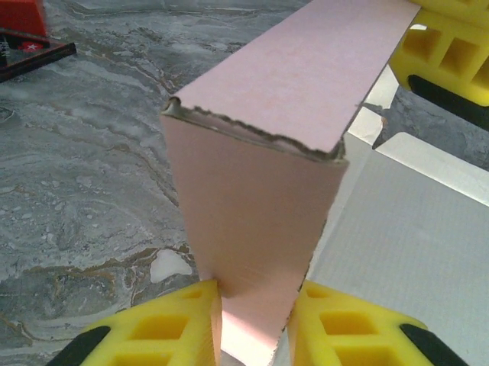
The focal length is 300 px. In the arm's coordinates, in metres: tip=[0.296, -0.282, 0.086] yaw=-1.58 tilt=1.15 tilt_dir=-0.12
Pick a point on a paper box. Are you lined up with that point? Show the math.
Paper box: pixel (255, 129)
Spot straight below the gripper: (252, 296)
Offset right in the image ≈ -0.014 m
Offset up in the image ≈ 0.002 m
Image right, in the arm's axes = (cos(yaw), sin(yaw)) = (cos(-1.58), sin(-1.58)) = (-0.009, -1.000)
Image up, in the arm's axes = (-sin(yaw), cos(yaw)) = (1.000, -0.009)
Move = offset right × image right + offset up × image up = -0.014 × (-0.009, -1.000) + 0.002 × (1.000, -0.009) = (0.002, 0.014) m
New position = tip + move = (0.296, -0.282) + (0.002, 0.014) = (0.298, -0.268) m
Length of the move = √(0.002² + 0.014²) = 0.014 m
Lined up (within 0.02 m)? 0.014 < 0.02, so yes
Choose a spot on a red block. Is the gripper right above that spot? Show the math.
Red block: pixel (21, 15)
Spot straight below the gripper: (252, 296)
Offset right in the image ≈ -0.179 m
Offset up in the image ≈ 0.222 m
Image right, in the arm's axes = (cos(yaw), sin(yaw)) = (cos(-1.58), sin(-1.58)) = (-0.009, -1.000)
Image up, in the arm's axes = (-sin(yaw), cos(yaw)) = (1.000, -0.009)
Move = offset right × image right + offset up × image up = -0.179 × (-0.009, -1.000) + 0.222 × (1.000, -0.009) = (0.224, 0.177) m
New position = tip + move = (0.296, -0.282) + (0.224, 0.177) = (0.520, -0.105) m
Length of the move = √(0.224² + 0.177²) = 0.285 m
Lined up (within 0.02 m)? 0.285 ≥ 0.02, so no
